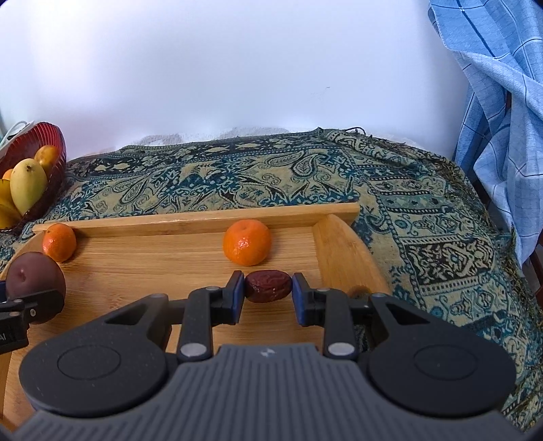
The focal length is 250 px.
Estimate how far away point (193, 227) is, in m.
0.218
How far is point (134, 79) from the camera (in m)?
0.387
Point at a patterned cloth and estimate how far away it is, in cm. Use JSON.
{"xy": [425, 225], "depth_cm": 23.2}
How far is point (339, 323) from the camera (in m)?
0.071
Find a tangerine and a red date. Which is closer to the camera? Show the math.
Tangerine: at (247, 239), depth ≈ 18.1 cm
Red date: at (264, 285), depth ≈ 13.3 cm
Comparison: 13.3 < 18.1
Answer: red date
